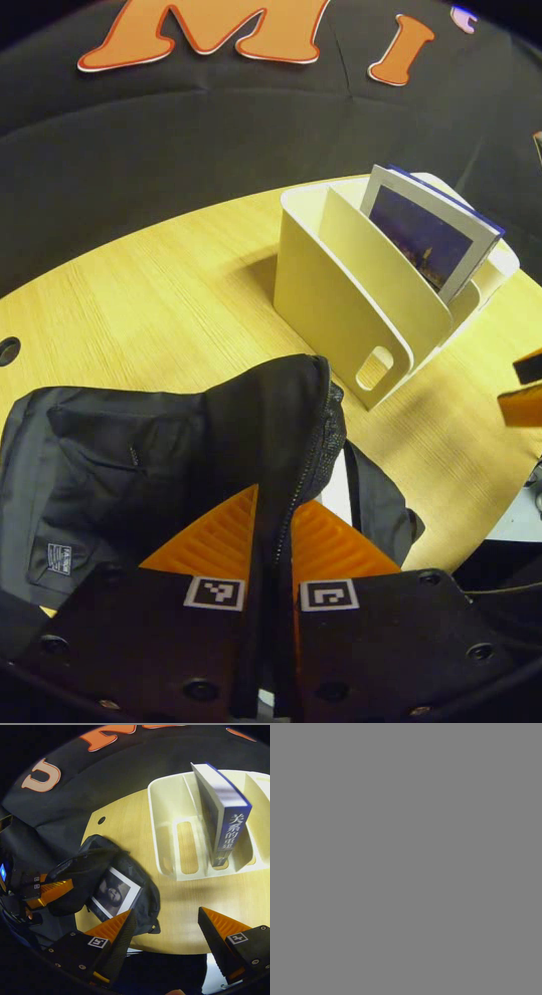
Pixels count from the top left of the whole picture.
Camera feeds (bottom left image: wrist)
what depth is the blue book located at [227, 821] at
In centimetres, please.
9.3 cm
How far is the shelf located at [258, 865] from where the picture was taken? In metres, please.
0.192 m
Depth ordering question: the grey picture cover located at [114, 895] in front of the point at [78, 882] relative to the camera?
No
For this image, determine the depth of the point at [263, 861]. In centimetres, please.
18.0 cm
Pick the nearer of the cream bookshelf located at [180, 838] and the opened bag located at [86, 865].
The opened bag
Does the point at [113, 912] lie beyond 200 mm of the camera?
Yes
